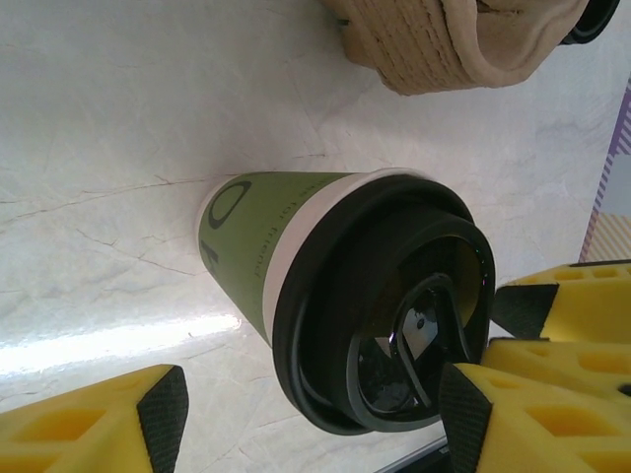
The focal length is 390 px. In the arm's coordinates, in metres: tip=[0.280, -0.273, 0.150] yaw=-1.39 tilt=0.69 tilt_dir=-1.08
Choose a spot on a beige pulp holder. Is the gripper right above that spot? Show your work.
Beige pulp holder: at (444, 45)
Going straight down, the gripper lands at: (264, 346)
Gap right in the image ≈ 0.098 m
Gap up in the image ≈ 0.093 m
Image right, in the arm's axes = (cos(yaw), sin(yaw)) = (cos(-1.39), sin(-1.39)) = (0.180, -0.984)
Image up, in the arm's axes = (-sin(yaw), cos(yaw)) = (0.984, 0.180)
Move = gap right × image right + gap up × image up = 0.098 × (0.180, -0.984) + 0.093 × (0.984, 0.180) = (0.109, -0.080) m
Goal = tip + move = (0.280, -0.273) + (0.109, -0.080) = (0.389, -0.353) m
Distance to move = √(0.109² + (-0.080)²) = 0.135 m
Lined up (within 0.02 m)? 0.135 ≥ 0.02, so no
